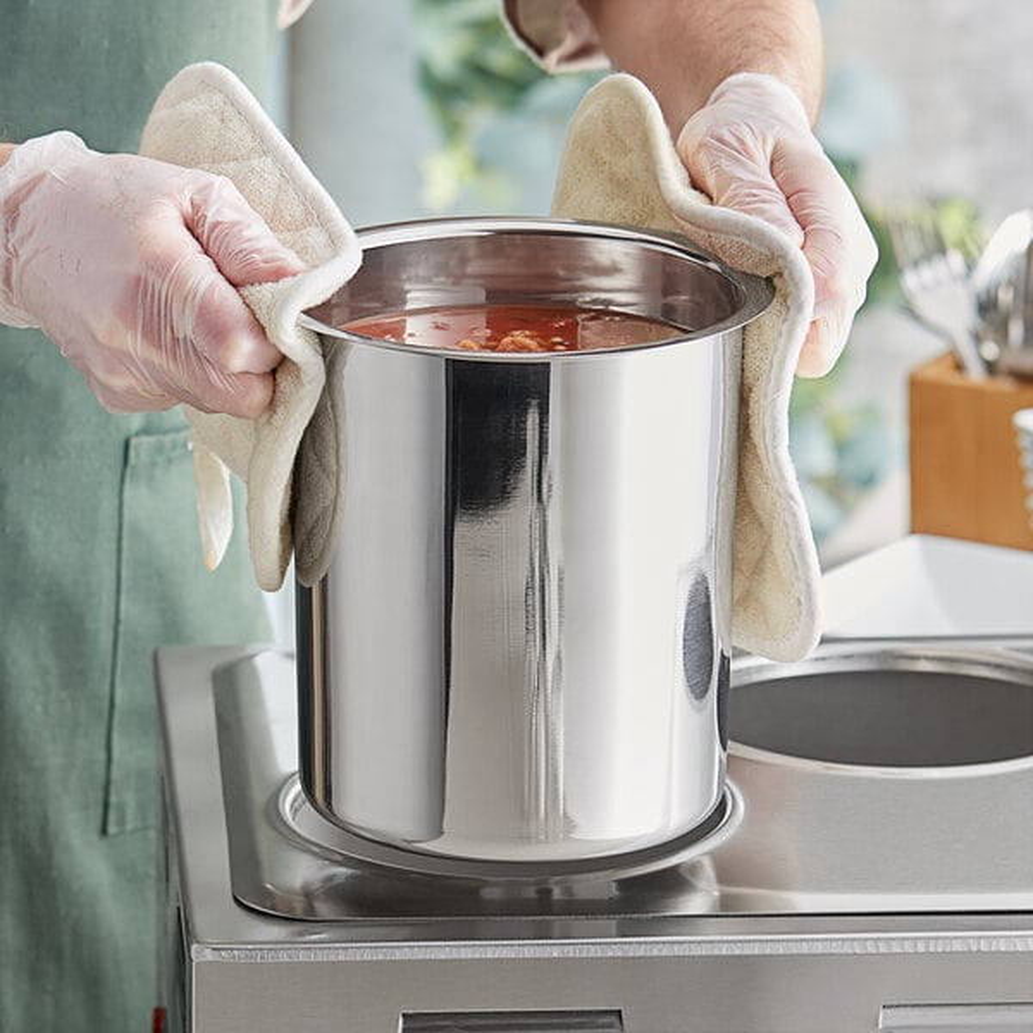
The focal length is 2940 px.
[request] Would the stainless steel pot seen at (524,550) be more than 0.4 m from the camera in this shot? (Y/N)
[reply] Y
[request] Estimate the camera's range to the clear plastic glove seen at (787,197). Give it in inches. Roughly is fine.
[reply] 45 in
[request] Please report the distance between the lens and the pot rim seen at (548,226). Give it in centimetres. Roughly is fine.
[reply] 109 cm
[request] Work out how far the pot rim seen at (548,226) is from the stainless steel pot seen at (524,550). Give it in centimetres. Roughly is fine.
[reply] 17 cm
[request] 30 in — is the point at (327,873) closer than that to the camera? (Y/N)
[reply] N
